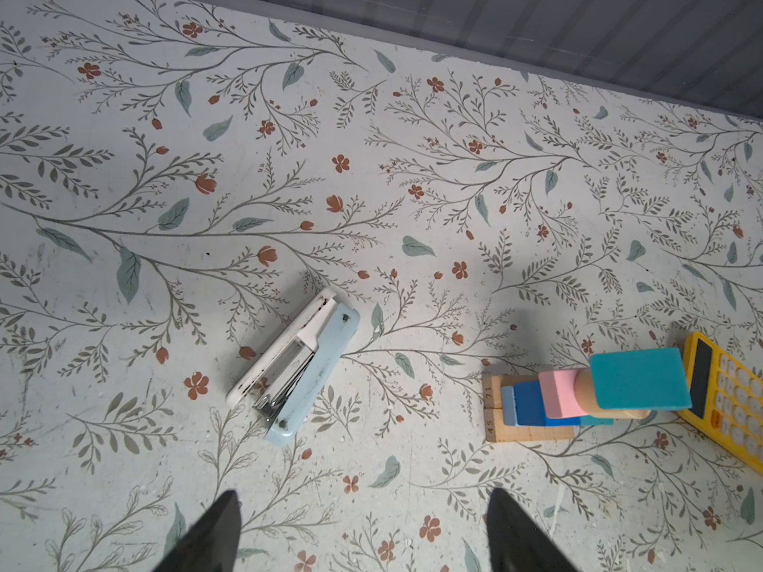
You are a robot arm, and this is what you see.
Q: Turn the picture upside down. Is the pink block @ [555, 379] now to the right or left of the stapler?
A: left
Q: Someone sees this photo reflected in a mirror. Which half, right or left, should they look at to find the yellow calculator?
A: left
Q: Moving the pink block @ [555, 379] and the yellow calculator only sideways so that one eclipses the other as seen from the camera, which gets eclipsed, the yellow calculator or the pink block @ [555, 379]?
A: the yellow calculator
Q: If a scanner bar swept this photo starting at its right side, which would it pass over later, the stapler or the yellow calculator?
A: the stapler
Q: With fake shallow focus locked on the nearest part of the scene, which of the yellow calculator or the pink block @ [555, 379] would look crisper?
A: the pink block
